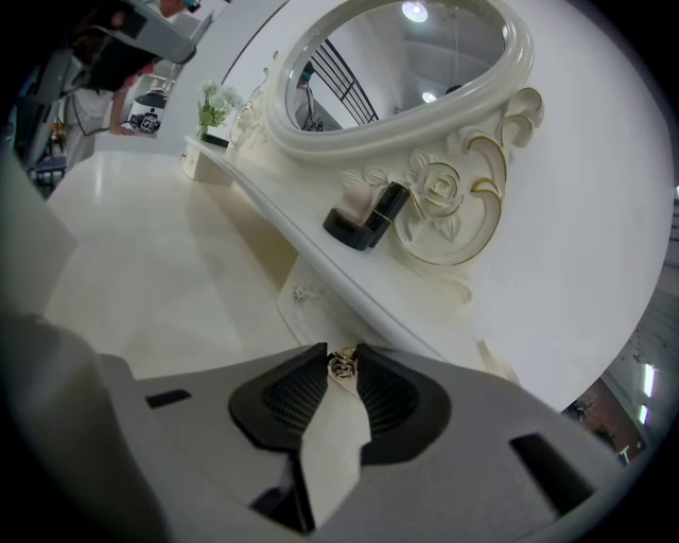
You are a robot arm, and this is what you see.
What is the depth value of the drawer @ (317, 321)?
5 inches
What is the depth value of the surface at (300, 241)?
4 inches
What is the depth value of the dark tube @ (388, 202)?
6 inches
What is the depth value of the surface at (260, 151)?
12 inches
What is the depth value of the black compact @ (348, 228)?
5 inches
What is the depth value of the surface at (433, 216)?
6 inches
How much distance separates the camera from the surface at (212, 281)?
5 inches
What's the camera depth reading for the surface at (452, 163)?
6 inches
